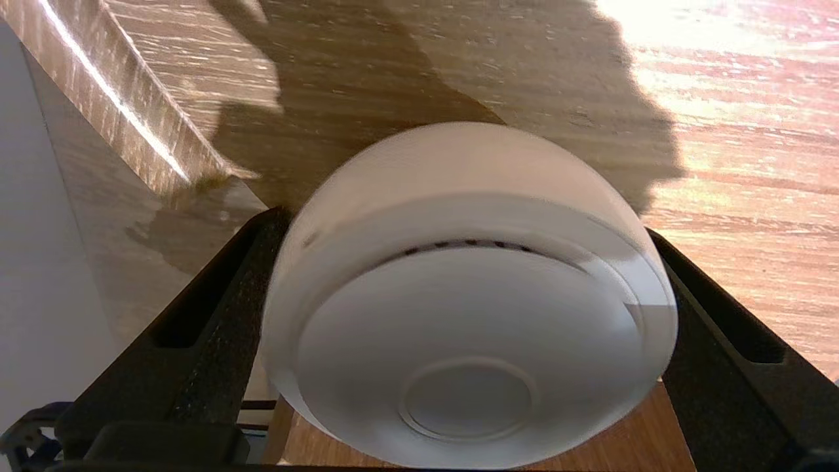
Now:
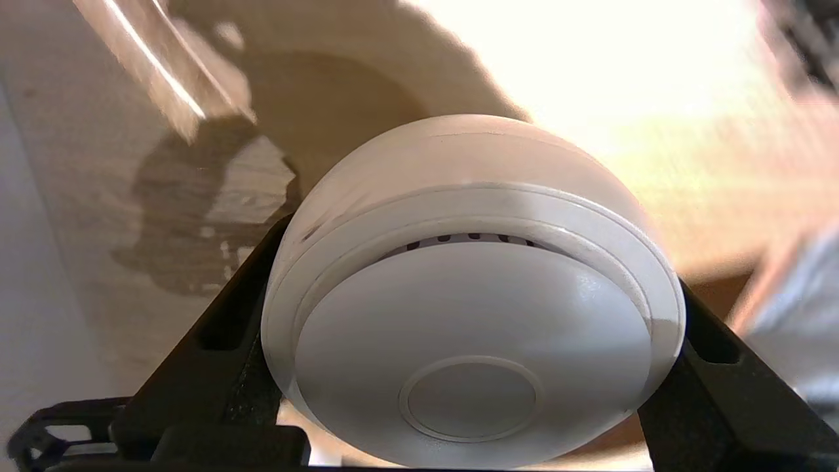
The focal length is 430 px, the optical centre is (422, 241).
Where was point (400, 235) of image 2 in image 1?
moved
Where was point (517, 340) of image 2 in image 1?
moved
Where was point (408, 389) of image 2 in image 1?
on the gripper
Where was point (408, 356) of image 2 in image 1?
moved
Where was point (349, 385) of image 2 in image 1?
on the gripper
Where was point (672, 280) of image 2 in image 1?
on the gripper
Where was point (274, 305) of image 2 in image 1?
on the gripper
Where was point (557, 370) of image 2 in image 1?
moved
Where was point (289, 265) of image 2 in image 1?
on the gripper
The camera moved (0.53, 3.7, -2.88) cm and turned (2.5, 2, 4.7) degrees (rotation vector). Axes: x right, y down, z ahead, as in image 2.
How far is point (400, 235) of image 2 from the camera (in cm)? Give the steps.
Match in image 1: it moved, so can't triangulate
Estimated depth ≈ 7.0 cm
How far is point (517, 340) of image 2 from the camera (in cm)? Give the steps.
Match in image 1: it moved, so can't triangulate
Estimated depth ≈ 7.4 cm
